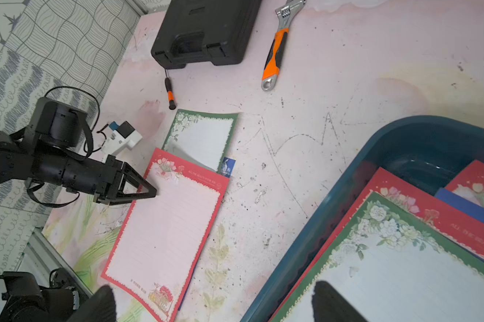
Determine the lateral and vertical displacement of the end effector required to align it with the stationery paper near column 451, row 304 in the end effector's frame. Report lengths in centimetres. In the plane perpendicular to the gripper's axis, the tool must move to align with the stationery paper near column 451, row 304 by 23.2 centimeters right and 13.6 centimeters down.
is the storage box near column 425, row 140 more right than the gripper fingers Yep
how far do I still have to push forward to be even with the storage box near column 425, row 140
Report lengths in centimetres. The fingertips would draw even with the storage box near column 425, row 140 after a forward move of 18.5 centimeters.
